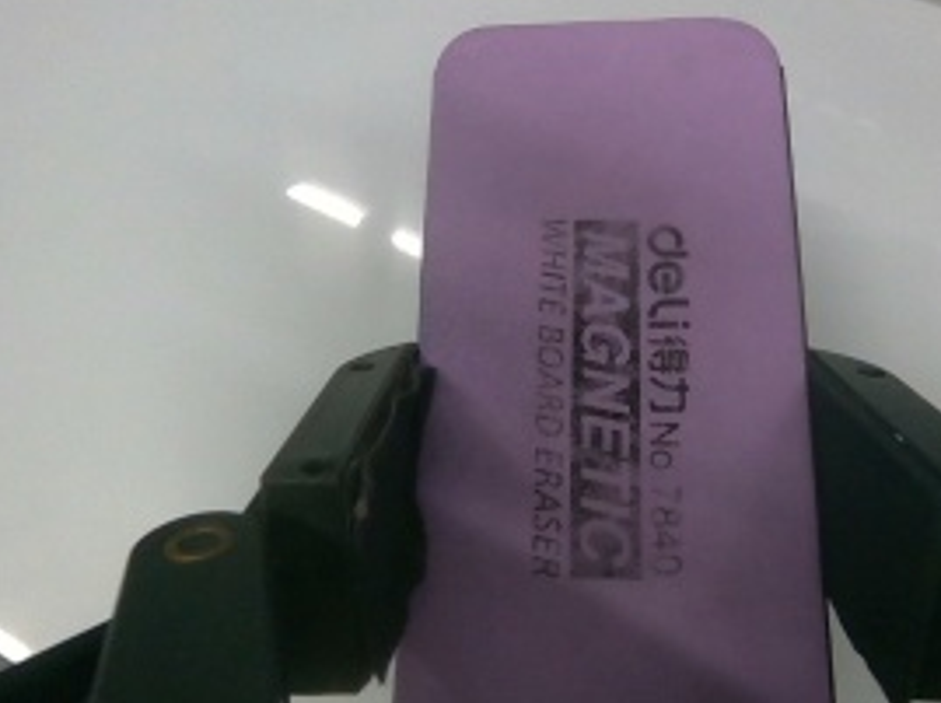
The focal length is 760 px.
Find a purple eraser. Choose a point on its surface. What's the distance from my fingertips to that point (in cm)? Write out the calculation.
Where the fingertips would meet: pixel (590, 411), depth ≈ 11.2 cm
Purple eraser: pixel (617, 655), depth ≈ 7.8 cm
Ahead = object depth - fingertip depth = 7.8 - 11.2 = -3.4 cm
Right of the fingertips ≈ 0.0 cm
Down from the fingertips ≈ 2.3 cm
Total distance = sqrt(ahead^2 + right^2 + down^2) = sqrt((-3.4)^2 + 0.0^2 + 2.3^2) = 4.1 cm
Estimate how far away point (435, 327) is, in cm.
9.1
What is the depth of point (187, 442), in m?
0.16
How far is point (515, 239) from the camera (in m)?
0.09
